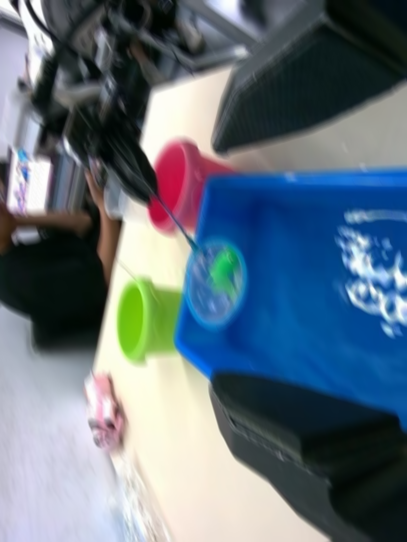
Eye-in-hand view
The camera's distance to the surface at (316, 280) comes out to 297 mm.
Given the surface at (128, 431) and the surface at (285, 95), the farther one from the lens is the surface at (128, 431).
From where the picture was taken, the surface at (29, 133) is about 267 mm away.
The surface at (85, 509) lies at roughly 616 mm from the camera.
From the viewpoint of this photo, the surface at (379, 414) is 68 mm away.
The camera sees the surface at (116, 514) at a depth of 615 mm.
